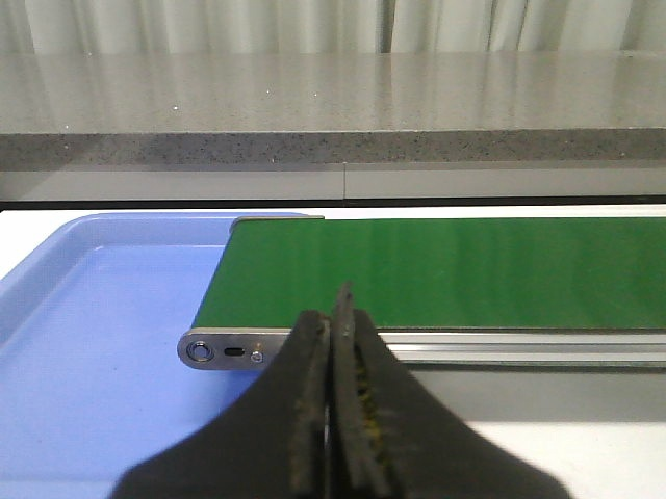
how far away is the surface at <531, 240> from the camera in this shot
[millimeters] 397 mm
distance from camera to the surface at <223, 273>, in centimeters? 35.8 cm
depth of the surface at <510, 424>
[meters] 0.316 m
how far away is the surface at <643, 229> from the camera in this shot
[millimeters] 408 mm
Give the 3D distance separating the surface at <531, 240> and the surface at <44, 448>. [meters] 0.359 m
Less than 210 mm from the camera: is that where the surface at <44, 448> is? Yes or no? no
